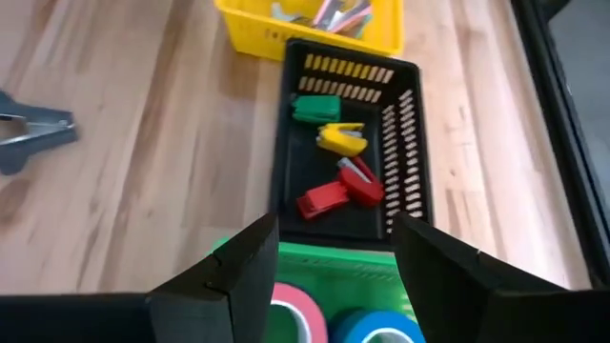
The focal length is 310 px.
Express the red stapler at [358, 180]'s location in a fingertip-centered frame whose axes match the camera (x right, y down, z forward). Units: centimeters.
(2.8, -1.2, 13.5)
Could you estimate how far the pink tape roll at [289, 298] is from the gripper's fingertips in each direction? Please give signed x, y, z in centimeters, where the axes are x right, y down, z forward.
(-2.2, 5.2, 6.3)
